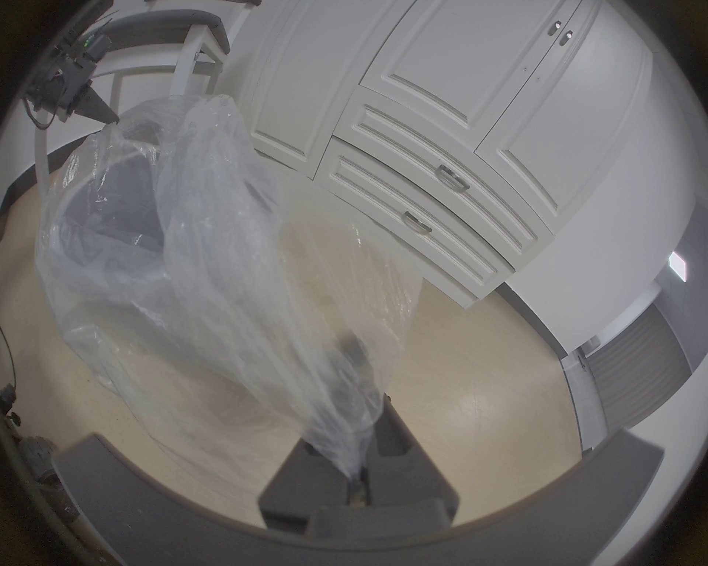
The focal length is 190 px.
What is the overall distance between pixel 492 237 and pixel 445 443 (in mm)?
595

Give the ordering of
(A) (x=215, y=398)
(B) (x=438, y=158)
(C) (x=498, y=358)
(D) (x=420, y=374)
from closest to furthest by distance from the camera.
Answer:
1. (A) (x=215, y=398)
2. (D) (x=420, y=374)
3. (B) (x=438, y=158)
4. (C) (x=498, y=358)

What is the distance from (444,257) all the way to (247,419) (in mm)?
695

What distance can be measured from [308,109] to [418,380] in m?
0.862

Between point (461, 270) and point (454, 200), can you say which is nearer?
point (454, 200)

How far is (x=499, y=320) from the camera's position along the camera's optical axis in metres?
0.882

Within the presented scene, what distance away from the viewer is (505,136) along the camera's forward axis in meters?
0.365

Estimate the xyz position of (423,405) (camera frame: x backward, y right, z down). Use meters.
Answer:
(-0.362, 0.149, 0.266)

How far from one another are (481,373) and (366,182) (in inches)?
29.00

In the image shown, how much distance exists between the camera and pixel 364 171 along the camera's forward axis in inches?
22.41

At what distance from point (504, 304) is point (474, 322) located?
0.644 meters

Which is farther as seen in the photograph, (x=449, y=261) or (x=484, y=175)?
(x=449, y=261)

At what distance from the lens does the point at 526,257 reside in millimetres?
514

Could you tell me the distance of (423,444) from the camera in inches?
11.83

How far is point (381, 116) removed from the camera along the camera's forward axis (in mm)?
448

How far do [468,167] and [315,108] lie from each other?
51.8cm

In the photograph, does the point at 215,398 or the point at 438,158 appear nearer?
the point at 215,398

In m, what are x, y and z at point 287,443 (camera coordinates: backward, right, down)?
(-0.217, -0.098, 0.232)

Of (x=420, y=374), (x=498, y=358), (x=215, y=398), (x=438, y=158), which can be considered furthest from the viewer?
(x=498, y=358)

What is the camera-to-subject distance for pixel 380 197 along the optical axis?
0.603 metres

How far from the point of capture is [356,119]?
18.64 inches

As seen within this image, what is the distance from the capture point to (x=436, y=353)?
0.486 meters

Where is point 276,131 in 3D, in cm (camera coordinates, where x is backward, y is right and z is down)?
(-56.5, -29.2, -56.4)
